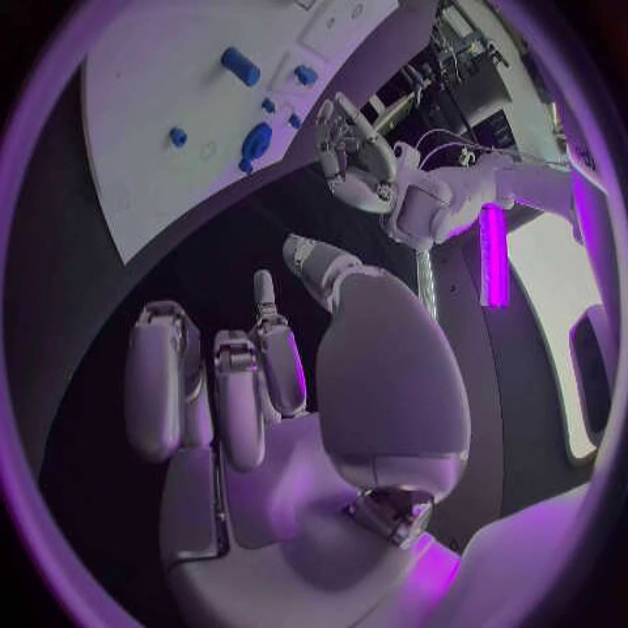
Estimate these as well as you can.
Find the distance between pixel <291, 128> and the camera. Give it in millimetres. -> 300 millimeters
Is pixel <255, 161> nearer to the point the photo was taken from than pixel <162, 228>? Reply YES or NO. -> NO
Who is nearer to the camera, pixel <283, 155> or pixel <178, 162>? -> pixel <178, 162>
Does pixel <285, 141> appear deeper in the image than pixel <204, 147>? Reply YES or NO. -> YES
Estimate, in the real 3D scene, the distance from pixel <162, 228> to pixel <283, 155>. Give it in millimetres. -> 333 millimeters
